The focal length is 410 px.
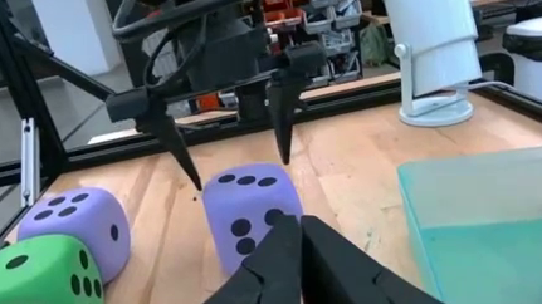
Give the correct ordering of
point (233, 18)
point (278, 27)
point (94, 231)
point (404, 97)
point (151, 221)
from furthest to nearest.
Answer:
point (278, 27)
point (404, 97)
point (151, 221)
point (94, 231)
point (233, 18)

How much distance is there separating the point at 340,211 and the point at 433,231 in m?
0.098

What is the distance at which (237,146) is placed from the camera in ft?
2.133

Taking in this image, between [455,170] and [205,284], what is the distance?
248mm

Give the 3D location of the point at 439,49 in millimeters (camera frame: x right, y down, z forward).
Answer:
(215, -131, 527)

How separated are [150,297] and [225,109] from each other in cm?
45.9

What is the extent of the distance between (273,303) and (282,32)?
88.70 inches

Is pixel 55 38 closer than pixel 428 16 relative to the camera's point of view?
No

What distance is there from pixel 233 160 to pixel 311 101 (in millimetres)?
197

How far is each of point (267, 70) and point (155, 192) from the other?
29.4 cm

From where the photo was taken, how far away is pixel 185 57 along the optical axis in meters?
0.275

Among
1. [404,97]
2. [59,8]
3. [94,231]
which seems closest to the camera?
[94,231]

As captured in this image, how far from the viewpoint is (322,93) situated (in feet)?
2.460

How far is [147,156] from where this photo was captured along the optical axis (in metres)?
0.683

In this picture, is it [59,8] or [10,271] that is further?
[59,8]

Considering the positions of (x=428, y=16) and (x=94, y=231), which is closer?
(x=94, y=231)

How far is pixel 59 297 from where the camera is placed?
283 millimetres

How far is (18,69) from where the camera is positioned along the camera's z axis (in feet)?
1.989

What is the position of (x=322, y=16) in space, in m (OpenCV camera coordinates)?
(0.271, -0.715, 2.169)

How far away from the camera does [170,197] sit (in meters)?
0.531

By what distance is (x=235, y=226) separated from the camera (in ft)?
1.075

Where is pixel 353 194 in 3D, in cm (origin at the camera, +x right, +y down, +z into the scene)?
(9.3, 4.7, 45.8)

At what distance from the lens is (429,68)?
1.776ft
